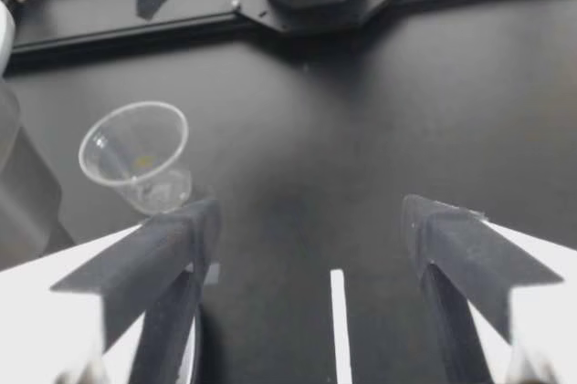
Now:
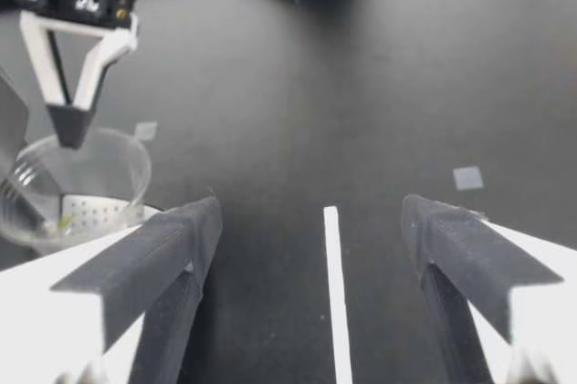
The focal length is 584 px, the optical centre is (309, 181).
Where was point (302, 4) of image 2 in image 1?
[310, 71]
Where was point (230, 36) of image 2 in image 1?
[241, 101]
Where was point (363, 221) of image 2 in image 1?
[368, 284]
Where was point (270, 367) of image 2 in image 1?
out of view
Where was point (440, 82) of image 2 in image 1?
[441, 150]
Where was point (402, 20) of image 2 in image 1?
[404, 89]
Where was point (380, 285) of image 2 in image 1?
[384, 349]
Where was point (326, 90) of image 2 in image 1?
[333, 156]
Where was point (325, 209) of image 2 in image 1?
[331, 272]
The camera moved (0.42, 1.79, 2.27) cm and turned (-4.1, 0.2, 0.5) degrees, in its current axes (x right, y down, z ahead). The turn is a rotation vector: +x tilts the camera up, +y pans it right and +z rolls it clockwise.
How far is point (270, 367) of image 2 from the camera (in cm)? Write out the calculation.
Match in image 1: out of view, so can't triangulate
Estimated depth ≈ 38.3 cm
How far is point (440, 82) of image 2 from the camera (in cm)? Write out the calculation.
Match in image 1: (441, 150)
Lens distortion: small
With the camera's turn undone = (441, 150) rotated by (4.1, -0.2, -0.5) degrees = (439, 107)
Disparity in y = 107 - 82 = 25 px
Pixels from centre = 107 - 181 = -74 px
Depth = (focal length × move down - pixels from centre × move ahead) / disparity = (584 × 1.79 - (-74) × 2.27) / 25 = (1045.36 - (-167.98)) / 25 = 1213.34 / 25 = 48.5 cm
